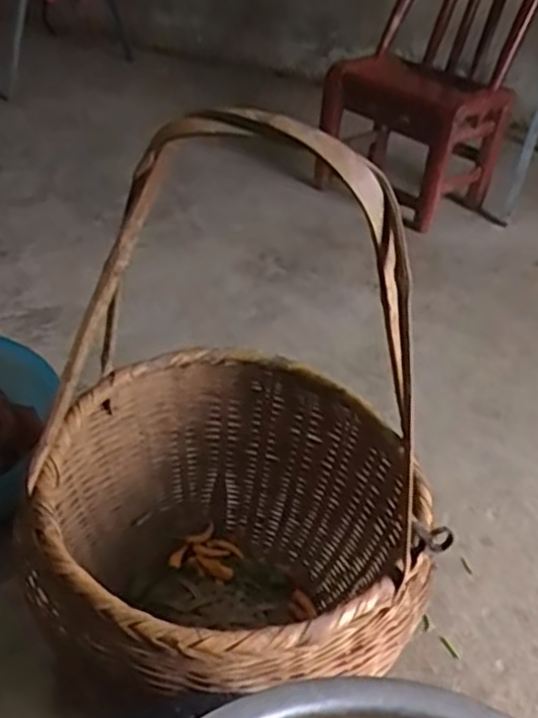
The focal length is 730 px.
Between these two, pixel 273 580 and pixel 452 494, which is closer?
pixel 273 580

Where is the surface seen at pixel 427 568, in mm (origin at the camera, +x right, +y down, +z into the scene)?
(140, 184, 631)

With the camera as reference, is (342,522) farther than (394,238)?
Yes

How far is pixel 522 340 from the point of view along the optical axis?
4.660 ft

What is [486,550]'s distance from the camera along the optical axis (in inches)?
38.94

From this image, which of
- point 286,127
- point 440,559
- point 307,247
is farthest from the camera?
point 307,247

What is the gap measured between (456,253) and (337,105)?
1.355 feet

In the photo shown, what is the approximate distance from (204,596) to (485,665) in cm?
34.8

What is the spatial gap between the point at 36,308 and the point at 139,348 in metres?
0.206

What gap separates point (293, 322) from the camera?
1.426 m

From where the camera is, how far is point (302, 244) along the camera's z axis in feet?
5.239

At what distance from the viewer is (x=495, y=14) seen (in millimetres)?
1672

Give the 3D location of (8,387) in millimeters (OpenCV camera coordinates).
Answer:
(-387, 43, 1082)

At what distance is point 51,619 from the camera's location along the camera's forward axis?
57.1cm

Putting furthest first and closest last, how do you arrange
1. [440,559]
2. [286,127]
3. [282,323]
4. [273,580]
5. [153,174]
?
[282,323], [440,559], [273,580], [153,174], [286,127]

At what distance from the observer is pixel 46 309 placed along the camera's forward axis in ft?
4.265

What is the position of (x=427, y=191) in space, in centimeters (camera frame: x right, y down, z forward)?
(34.4, -36.1, 162.9)

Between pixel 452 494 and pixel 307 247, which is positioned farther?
pixel 307 247

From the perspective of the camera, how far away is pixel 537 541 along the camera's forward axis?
3.324 feet

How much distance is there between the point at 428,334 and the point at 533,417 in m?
0.251

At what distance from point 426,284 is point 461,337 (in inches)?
6.03

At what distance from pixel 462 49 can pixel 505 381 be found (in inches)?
32.94

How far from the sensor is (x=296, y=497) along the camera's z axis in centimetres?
91.8
